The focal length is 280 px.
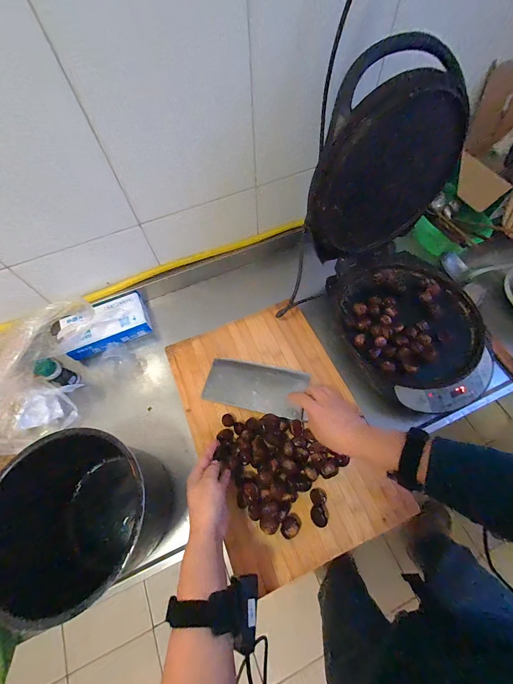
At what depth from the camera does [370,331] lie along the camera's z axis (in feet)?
1.900

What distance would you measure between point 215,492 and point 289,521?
0.484 ft

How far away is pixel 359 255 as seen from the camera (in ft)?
2.108

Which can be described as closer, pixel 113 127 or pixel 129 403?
pixel 113 127

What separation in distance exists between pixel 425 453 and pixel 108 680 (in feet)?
4.852

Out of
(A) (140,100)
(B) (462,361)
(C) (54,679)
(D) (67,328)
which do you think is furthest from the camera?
(C) (54,679)

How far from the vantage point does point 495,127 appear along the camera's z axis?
685 millimetres

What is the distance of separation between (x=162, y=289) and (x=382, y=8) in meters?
0.618

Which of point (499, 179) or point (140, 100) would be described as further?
point (499, 179)

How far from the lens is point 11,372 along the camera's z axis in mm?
488

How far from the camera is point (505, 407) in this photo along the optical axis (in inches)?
51.53

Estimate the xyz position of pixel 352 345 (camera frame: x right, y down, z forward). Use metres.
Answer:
(0.194, 0.007, 0.577)

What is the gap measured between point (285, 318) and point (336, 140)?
0.338m

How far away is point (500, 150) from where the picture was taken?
70.7 centimetres

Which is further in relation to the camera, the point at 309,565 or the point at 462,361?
the point at 462,361

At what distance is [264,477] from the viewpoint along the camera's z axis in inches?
18.78

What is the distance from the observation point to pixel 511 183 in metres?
0.644

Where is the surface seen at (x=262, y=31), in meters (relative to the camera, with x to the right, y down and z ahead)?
(0.009, -0.442, 0.406)

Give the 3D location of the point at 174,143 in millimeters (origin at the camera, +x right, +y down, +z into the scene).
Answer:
(-143, -348, 499)

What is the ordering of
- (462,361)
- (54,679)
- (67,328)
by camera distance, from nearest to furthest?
(462,361) < (67,328) < (54,679)

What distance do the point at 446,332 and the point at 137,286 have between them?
0.671 metres

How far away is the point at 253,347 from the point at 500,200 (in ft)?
2.242

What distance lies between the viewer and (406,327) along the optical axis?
0.585m
